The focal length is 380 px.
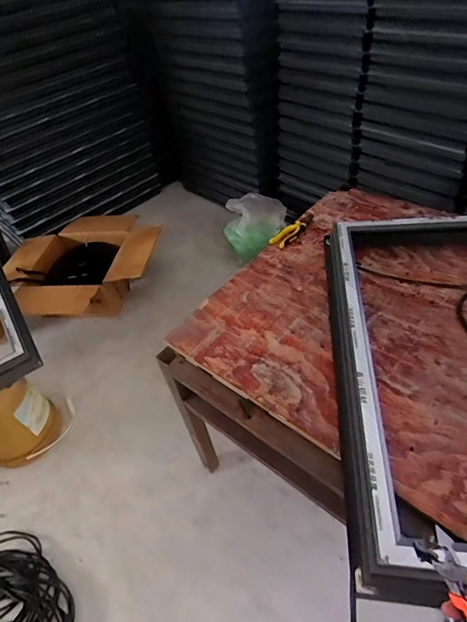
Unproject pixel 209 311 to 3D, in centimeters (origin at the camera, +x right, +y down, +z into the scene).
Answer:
(-6.6, 0.2, 102.9)

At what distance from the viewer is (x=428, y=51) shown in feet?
5.256

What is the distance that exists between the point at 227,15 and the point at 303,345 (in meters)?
1.897

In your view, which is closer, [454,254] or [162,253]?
[454,254]

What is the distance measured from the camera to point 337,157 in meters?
2.077

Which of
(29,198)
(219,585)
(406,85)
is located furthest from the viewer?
(29,198)

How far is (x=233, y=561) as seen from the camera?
50.80 inches

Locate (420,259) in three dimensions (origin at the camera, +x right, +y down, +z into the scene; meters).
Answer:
(0.538, -0.147, 1.089)

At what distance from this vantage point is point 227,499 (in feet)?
4.657

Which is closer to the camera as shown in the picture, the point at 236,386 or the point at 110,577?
the point at 236,386

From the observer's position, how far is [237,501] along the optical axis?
4.638 ft

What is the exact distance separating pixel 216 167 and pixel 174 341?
2060 mm

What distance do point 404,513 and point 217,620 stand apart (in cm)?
85.9

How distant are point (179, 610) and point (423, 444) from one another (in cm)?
96.6

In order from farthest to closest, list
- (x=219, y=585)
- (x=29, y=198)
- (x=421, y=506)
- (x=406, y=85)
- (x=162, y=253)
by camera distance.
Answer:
1. (x=29, y=198)
2. (x=162, y=253)
3. (x=406, y=85)
4. (x=219, y=585)
5. (x=421, y=506)

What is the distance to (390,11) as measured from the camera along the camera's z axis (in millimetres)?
1540

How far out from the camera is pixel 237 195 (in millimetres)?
2702

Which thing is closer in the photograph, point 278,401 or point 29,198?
point 278,401

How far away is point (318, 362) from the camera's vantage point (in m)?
0.871

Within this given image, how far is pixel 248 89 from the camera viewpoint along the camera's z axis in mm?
2103

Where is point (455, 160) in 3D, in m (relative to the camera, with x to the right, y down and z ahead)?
(0.947, -0.640, 1.612)

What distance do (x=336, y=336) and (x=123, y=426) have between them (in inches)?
42.22

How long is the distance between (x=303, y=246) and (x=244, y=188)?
5.053 ft
